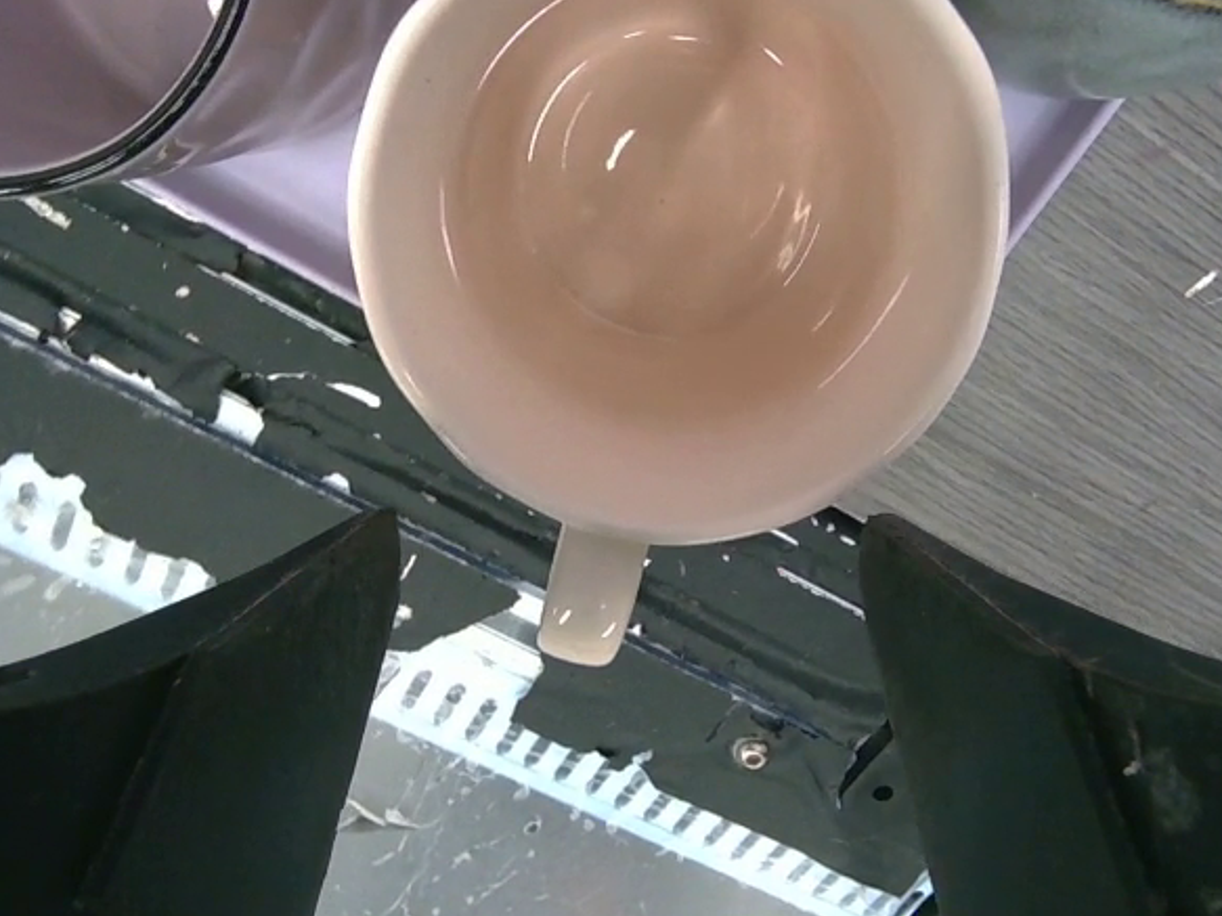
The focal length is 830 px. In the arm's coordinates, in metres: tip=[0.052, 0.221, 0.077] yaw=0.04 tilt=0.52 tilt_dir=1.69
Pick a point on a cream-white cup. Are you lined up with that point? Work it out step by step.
Cream-white cup: at (629, 491)
Spot straight below the gripper: (626, 531)
Error right in the image ≈ 0.002 m
Error up in the image ≈ 0.015 m
Image right, in the arm's axes = (cos(yaw), sin(yaw)) = (cos(0.04), sin(0.04)) = (0.999, 0.040)
Image up, in the arm's axes = (-sin(yaw), cos(yaw)) = (-0.040, 0.999)
Move = error right × image right + error up × image up = 0.002 × (0.999, 0.040) + 0.015 × (-0.040, 0.999) = (0.001, 0.015) m
Goal = tip + move = (0.052, 0.221) + (0.001, 0.015) = (0.053, 0.236) m
Distance to move = √(0.001² + 0.015²) = 0.015 m
Lined up (within 0.02 m)? 0.015 < 0.02, so yes
